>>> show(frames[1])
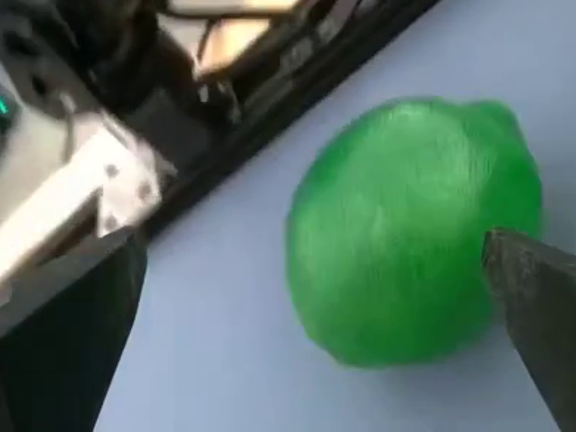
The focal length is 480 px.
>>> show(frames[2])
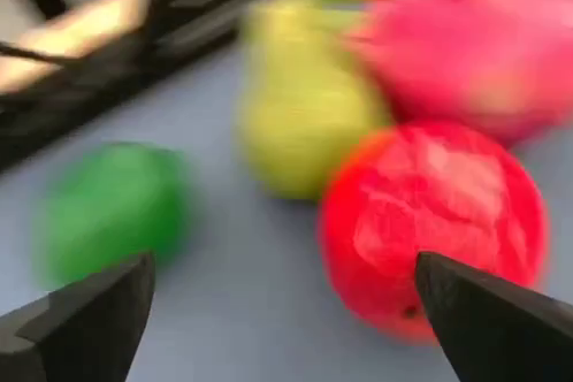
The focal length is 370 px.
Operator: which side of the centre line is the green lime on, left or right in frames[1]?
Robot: right
